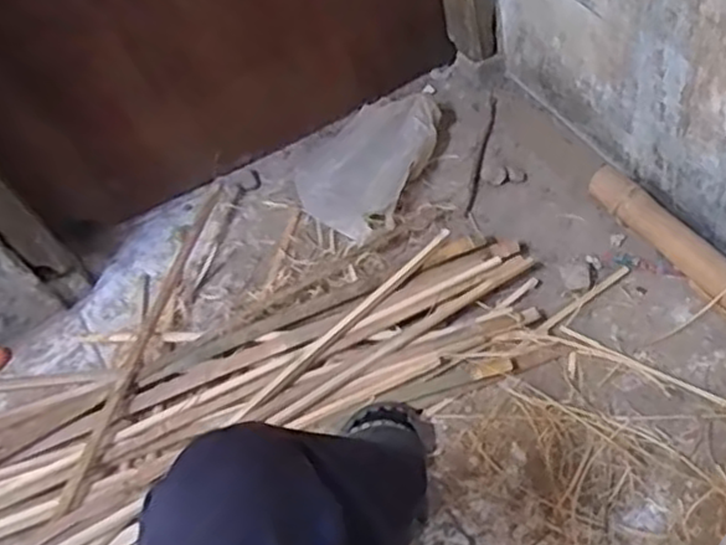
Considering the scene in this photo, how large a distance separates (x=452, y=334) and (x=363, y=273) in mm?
211

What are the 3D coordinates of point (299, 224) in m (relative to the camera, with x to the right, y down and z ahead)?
(-0.096, -0.091, 1.477)

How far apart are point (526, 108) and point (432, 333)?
603mm

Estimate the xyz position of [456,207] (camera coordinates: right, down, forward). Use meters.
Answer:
(0.185, -0.120, 1.393)

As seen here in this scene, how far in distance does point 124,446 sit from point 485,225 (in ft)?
2.201

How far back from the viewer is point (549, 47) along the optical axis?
4.514 feet

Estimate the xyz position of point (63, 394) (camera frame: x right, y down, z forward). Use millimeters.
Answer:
(-447, 194, 1369)

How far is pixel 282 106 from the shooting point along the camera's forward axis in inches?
62.57

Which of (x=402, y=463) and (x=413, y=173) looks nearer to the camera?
(x=402, y=463)

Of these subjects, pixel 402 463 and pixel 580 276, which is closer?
pixel 402 463

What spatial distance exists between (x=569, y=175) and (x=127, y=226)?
87.7 centimetres

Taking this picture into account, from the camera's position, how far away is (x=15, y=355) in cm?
148.3

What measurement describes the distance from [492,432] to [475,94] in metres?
0.789

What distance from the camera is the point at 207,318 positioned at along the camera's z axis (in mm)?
1391

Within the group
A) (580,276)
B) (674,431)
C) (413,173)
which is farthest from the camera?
(413,173)

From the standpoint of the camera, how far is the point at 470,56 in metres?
1.565

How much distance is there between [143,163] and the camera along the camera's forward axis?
5.162 ft

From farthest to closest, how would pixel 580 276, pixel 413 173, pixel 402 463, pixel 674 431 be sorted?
pixel 413 173 > pixel 580 276 > pixel 674 431 > pixel 402 463

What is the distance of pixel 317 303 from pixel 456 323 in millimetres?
242

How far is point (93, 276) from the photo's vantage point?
60.93 inches

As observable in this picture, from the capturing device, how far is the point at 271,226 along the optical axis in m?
1.496

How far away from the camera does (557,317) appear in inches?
46.35
